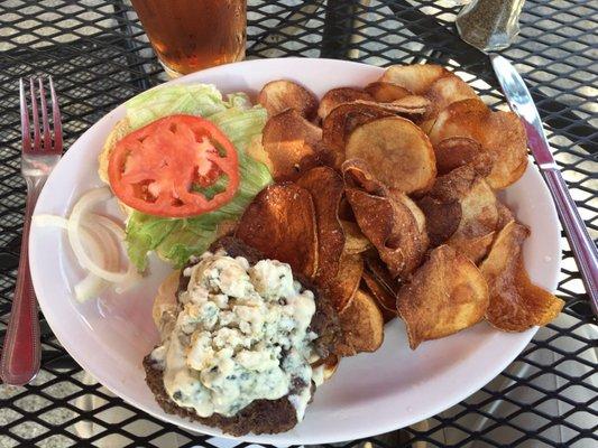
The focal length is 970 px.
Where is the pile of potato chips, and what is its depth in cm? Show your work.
Pixel: (397, 206)
Opposite edges: (260, 92), (545, 323)
Span in pixels = sqrt((545 - 260)^2 + (323 - 92)^2) = 367 px
True span: about 21.0 cm
Depth = focal length * true span / span in pixels = 970 * 21.0 / 367 = 55.5 cm
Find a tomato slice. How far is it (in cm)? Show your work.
Pixel: (175, 167)
Opposite edges: (108, 170), (238, 165)
Span in pixels = sqrt((238 - 108)^2 + (170 - 165)^2) = 130 px
True span: about 7.7 cm
Depth = focal length * true span / span in pixels = 970 * 7.7 / 130 = 57.5 cm
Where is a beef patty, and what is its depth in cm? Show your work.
Pixel: (256, 409)
Opposite edges: (213, 425), (305, 279)
Span in pixels = sqrt((305 - 213)^2 + (425 - 279)^2) = 173 px
True span: about 8.7 cm
Depth = focal length * true span / span in pixels = 970 * 8.7 / 173 = 48.8 cm
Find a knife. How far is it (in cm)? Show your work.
Pixel: (551, 174)
Opposite edges: (497, 55), (596, 315)
Span in pixels = sqrt((596 - 497)^2 + (315 - 55)^2) = 278 px
True span: about 17.7 cm
Depth = focal length * true span / span in pixels = 970 * 17.7 / 278 = 61.8 cm
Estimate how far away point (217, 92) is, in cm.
61.7
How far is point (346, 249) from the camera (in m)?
0.539
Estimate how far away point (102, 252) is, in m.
0.583
